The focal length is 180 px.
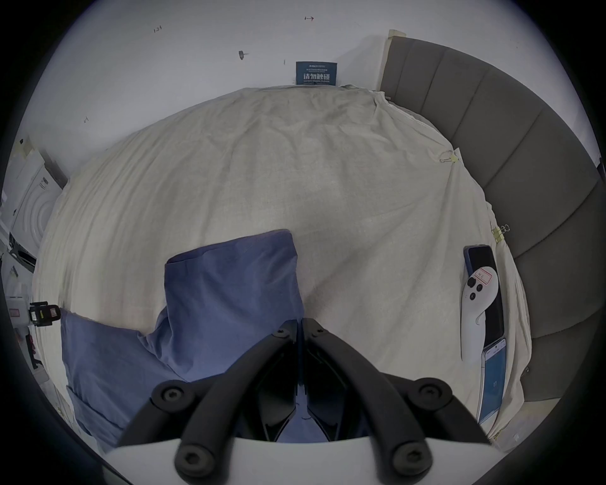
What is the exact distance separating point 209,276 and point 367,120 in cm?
46.2

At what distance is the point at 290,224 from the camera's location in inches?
8.94

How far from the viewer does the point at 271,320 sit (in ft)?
0.541

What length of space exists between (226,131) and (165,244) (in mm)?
300

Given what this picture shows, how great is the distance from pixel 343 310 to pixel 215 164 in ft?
1.047

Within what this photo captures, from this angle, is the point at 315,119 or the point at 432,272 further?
the point at 315,119

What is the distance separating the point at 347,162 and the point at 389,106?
34.8 centimetres

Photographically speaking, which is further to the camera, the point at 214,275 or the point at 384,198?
the point at 384,198

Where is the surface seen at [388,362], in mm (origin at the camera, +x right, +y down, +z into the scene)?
(93, 130, 154)

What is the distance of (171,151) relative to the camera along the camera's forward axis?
13.04 inches

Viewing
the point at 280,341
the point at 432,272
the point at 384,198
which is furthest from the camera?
the point at 384,198

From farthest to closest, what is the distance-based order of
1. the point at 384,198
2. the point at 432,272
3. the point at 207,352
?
the point at 384,198 > the point at 432,272 > the point at 207,352

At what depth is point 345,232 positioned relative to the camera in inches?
8.62

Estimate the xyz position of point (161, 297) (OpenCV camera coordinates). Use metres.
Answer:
(-0.189, 0.073, 0.183)

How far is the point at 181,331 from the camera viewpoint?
0.160 m

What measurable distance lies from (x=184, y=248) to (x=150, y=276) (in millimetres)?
72

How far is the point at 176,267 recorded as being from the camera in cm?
19.2

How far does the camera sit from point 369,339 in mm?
166

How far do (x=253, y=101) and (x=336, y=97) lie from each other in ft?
0.893

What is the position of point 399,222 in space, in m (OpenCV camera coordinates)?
(0.132, -0.028, 0.223)

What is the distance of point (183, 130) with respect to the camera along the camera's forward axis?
0.389m

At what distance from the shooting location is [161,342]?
0.152m

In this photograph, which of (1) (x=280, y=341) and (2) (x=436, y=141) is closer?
(1) (x=280, y=341)
